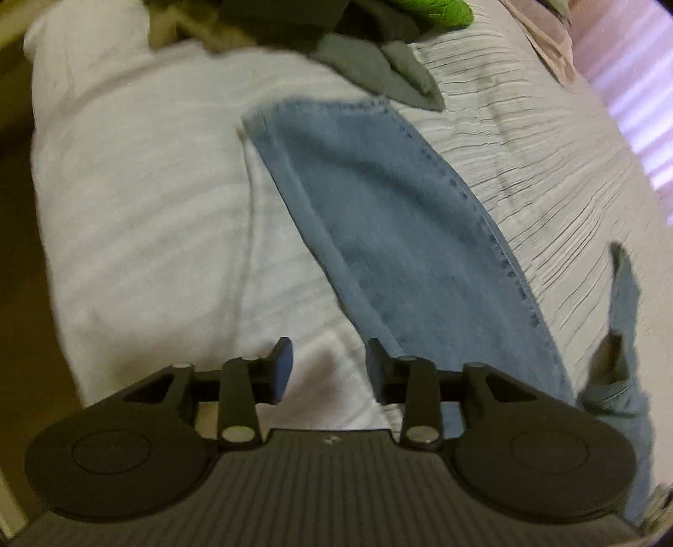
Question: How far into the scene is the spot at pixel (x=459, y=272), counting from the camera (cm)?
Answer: about 25.2cm

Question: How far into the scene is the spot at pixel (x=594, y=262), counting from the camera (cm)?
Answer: about 36.0cm

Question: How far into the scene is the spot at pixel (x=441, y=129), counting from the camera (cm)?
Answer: about 31.7cm

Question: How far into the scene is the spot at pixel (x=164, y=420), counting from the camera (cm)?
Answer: about 6.1cm

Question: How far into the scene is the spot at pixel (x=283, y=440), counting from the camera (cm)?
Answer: about 6.2cm

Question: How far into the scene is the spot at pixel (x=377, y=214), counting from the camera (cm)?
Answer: about 24.6cm

